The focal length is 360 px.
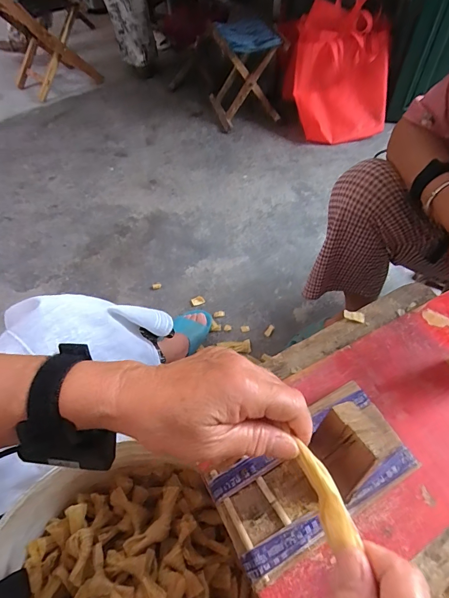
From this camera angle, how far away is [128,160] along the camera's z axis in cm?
135.8

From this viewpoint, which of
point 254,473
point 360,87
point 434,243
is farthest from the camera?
point 360,87

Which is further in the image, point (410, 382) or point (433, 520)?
point (410, 382)

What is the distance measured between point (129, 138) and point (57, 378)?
1417mm

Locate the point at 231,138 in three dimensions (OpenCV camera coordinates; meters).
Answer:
(0.029, -0.657, 1.484)

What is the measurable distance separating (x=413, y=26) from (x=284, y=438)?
1.674m

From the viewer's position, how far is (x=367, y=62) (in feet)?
4.522

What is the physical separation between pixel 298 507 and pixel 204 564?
0.173 metres

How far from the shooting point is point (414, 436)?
33.5 cm

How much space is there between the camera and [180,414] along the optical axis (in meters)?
0.221

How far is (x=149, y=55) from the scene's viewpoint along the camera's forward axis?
184.3 cm

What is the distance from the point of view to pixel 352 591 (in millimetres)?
187

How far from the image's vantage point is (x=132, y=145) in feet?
4.683

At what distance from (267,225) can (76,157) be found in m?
0.777

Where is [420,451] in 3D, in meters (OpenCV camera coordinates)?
(0.176, 0.138, 0.327)

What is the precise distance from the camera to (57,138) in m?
1.428

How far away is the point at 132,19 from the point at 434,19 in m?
1.258

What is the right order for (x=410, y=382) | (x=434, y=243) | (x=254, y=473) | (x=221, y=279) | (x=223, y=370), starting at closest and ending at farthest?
(x=223, y=370) < (x=254, y=473) < (x=410, y=382) < (x=434, y=243) < (x=221, y=279)

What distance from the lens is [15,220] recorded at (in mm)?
1155

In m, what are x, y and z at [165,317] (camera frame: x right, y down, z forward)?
(-0.090, 0.029, 0.562)

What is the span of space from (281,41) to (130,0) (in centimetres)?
83.0

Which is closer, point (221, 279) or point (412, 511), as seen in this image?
point (412, 511)

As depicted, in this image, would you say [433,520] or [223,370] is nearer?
[223,370]
